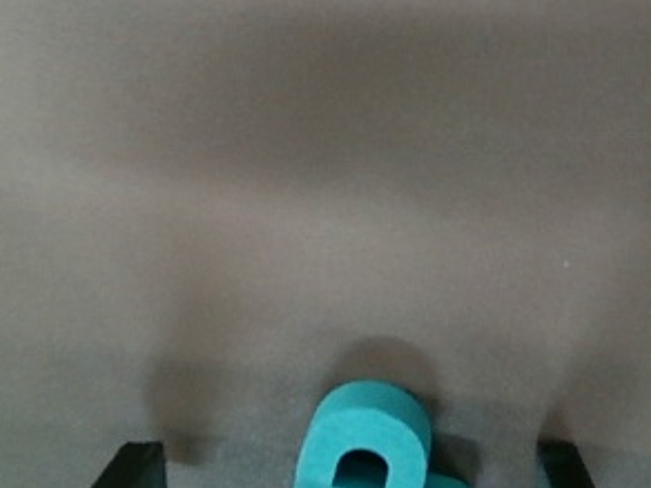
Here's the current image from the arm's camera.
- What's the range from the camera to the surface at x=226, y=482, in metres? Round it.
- 0.16 metres
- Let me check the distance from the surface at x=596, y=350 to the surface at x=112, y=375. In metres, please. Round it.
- 0.08 metres
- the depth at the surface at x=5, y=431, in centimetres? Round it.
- 17 centimetres
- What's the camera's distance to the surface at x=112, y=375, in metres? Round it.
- 0.16 metres
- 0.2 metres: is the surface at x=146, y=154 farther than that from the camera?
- no
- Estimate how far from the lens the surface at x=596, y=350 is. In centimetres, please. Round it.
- 14 centimetres
